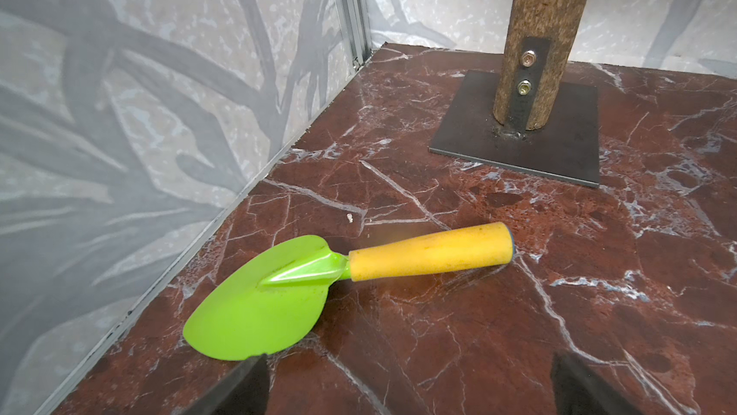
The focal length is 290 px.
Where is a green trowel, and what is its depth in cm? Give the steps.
Position in the image: (260, 310)
Edges: (183, 334), (455, 229)
Size in the image = sqrt((455 - 183)**2 + (334 - 229)**2) = 292 px
Physical size ~ 17.8 cm
Depth = focal length * physical size / size in the image = 290 * 17.8 / 292 = 17.7 cm
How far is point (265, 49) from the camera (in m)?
0.315
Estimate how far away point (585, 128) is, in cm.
27.0
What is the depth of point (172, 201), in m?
0.257
